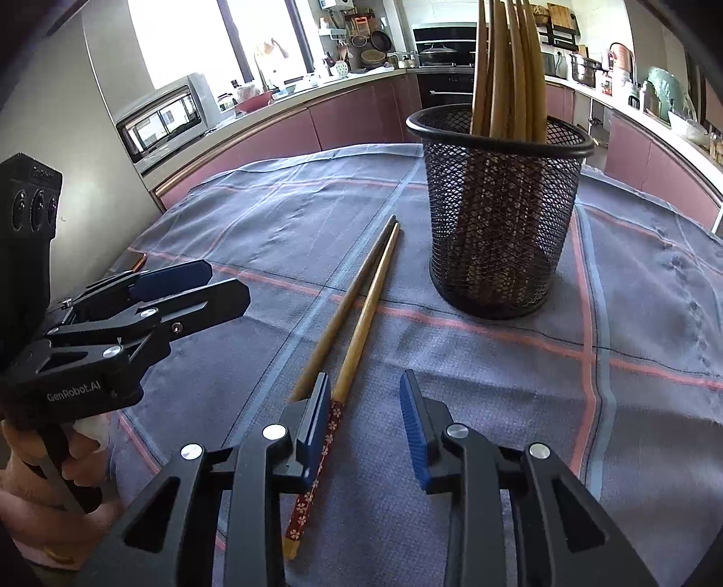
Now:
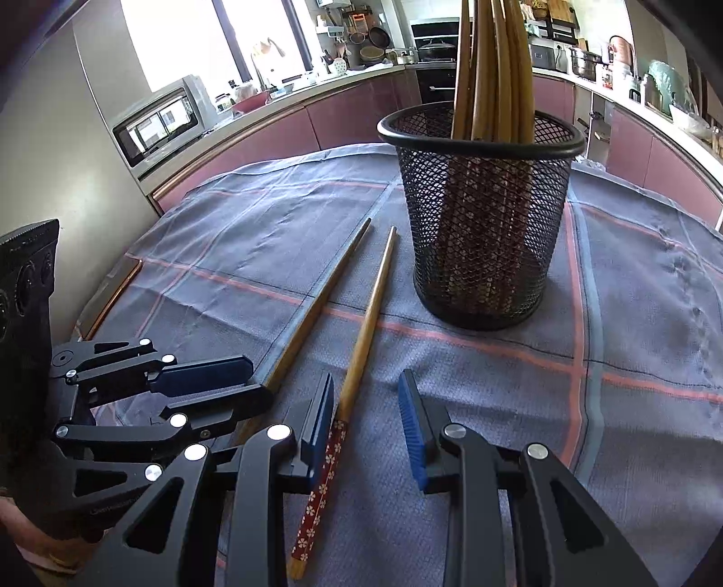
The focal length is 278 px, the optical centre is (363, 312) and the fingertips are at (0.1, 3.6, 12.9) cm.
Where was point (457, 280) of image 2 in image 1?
[477, 269]
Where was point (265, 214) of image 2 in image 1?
[276, 209]
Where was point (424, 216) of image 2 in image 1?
[446, 209]
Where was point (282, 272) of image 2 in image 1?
[297, 264]
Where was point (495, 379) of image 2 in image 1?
[513, 363]
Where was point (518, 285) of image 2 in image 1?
[532, 276]
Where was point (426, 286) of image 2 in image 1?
[444, 276]
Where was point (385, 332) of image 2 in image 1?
[406, 320]
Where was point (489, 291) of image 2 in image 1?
[506, 280]
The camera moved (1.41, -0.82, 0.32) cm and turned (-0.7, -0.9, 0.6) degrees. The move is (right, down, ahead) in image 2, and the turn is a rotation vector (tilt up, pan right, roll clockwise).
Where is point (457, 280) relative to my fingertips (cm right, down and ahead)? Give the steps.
In image 1: (477, 269)
Lens distortion: too large to triangulate
Estimated depth ~ 12.2 cm
Right of the camera ~ 4.3 cm
Down from the camera ~ -1.5 cm
From the fingertips = (right, down, depth) - fingertips = (4.3, -1.5, 12.2) - (0.1, 3.6, 12.9) = (4.2, -5.1, -0.7) cm
Is that point where the fingertips would close? no
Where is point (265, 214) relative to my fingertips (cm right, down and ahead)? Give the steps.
In image 1: (276, 209)
Lens distortion: too large to triangulate
Estimated depth ~ 27.4 cm
Right of the camera ~ -10.5 cm
Down from the camera ~ -10.7 cm
From the fingertips = (right, down, depth) - fingertips = (-10.5, -10.7, 27.4) - (0.1, 3.6, 12.9) = (-10.6, -14.3, 14.5) cm
Is that point where the fingertips would close? no
